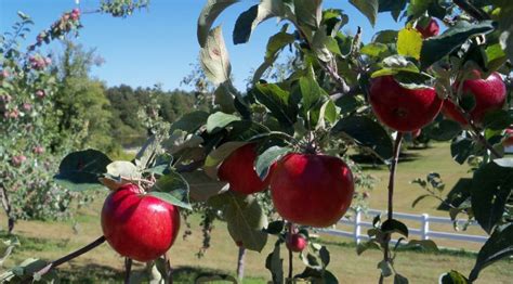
Wider than 4 cm? I mean the ripe red apple at (312,189).
=> yep
Which is the far one, the ripe red apple at (312,189) or the green leaf at (451,40)?
=> ripe red apple
Measure the straight-line distance from the ripe red apple at (312,189) to the green leaf at (451,40). [centimetres] Roughly is fine. Number only.
=> 22
